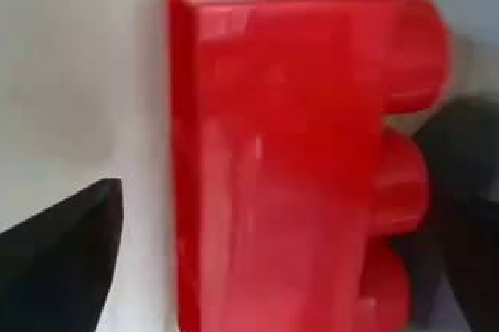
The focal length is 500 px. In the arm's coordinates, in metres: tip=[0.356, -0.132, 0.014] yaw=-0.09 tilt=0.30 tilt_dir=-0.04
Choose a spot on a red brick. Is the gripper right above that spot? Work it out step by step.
Red brick: pixel (277, 176)
Going straight down, the gripper lands at: (280, 201)
Gap right in the image ≈ -0.006 m
Gap up in the image ≈ 0.013 m
Image right, in the arm's axes = (cos(yaw), sin(yaw)) = (cos(-0.09), sin(-0.09)) = (0.996, -0.090)
Image up, in the arm's axes = (-sin(yaw), cos(yaw)) = (0.090, 0.996)
Move = gap right * image right + gap up * image up = -0.006 * (0.996, -0.090) + 0.013 * (0.090, 0.996) = (-0.005, 0.013) m
Target = tip + move = (0.356, -0.132) + (-0.005, 0.013) = (0.351, -0.119) m
Distance to move = sqrt((-0.005)^2 + 0.013^2) = 0.014 m
Lined up (within 0.02 m)? 0.014 < 0.02, so yes
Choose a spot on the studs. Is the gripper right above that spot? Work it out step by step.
Studs: pixel (408, 207)
Going straight down, the gripper lands at: (280, 201)
Gap right in the image ≈ 0.026 m
Gap up in the image ≈ 0.000 m
Image right, in the arm's axes = (cos(yaw), sin(yaw)) = (cos(-0.09), sin(-0.09)) = (0.996, -0.090)
Image up, in the arm's axes = (-sin(yaw), cos(yaw)) = (0.090, 0.996)
Move = gap right * image right + gap up * image up = 0.026 * (0.996, -0.090) + 0.000 * (0.090, 0.996) = (0.026, -0.002) m
Target = tip + move = (0.356, -0.132) + (0.026, -0.002) = (0.382, -0.134) m
Distance to move = sqrt(0.026^2 + (-0.002)^2) = 0.026 m
Lined up (within 0.02 m)? 0.026 >= 0.02, so no
